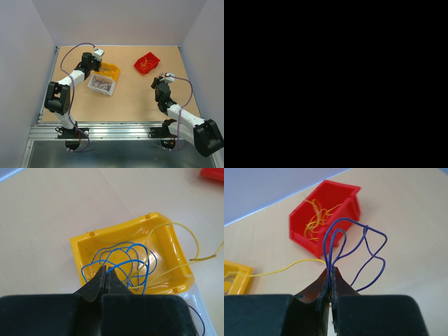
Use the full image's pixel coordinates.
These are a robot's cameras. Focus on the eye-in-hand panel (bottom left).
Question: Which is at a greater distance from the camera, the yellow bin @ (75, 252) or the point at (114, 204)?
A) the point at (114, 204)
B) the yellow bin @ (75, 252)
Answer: A) the point at (114, 204)

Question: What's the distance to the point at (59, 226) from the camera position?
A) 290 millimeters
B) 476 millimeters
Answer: A) 290 millimeters

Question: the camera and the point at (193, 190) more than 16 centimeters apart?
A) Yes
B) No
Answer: A) Yes

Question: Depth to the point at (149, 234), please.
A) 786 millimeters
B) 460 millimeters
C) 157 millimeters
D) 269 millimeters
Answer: D) 269 millimeters

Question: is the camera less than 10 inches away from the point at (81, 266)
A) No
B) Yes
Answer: B) Yes

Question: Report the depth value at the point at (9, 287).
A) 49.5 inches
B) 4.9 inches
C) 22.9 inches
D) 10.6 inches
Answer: D) 10.6 inches

